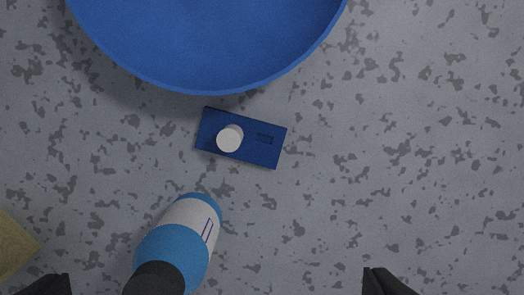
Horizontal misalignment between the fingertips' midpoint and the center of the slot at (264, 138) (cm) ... 2.8 cm
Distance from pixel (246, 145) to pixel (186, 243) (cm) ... 9.0 cm
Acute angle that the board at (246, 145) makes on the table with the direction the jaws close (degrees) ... 16 deg
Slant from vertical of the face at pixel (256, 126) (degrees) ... 89 deg
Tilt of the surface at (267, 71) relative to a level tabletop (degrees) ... 67 deg
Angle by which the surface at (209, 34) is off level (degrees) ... 11 deg
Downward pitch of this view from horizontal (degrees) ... 80 deg
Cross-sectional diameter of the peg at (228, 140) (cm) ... 1.7 cm
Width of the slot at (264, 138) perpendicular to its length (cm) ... 0.6 cm
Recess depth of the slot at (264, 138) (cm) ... 0.3 cm
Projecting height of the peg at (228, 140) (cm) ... 2.7 cm
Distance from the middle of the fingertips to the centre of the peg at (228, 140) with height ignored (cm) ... 2.9 cm
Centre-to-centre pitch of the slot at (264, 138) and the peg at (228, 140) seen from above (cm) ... 2.5 cm
